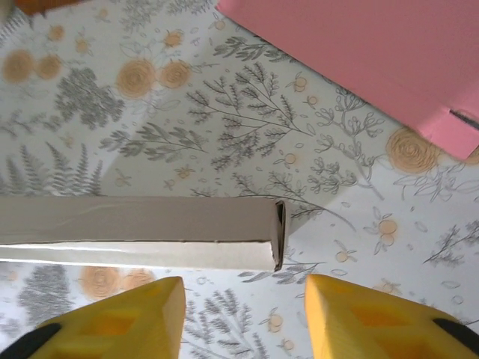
The pink cardboard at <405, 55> on the left side of the tool?
=> No
Distance from the jaw tips to the box at <185, 232> along the approach axis?
=> 1.9 centimetres
How far must the jaws travel forward to reach the level of the pink cardboard?
=> 17.6 centimetres
the move, not forward, that aims the claw at the box at <185, 232>?
=> Left: 2.2 centimetres, up: 0.9 centimetres
In the tool frame, what's the up/down move from the current aim to the pink cardboard?
=> Up: 6.4 centimetres
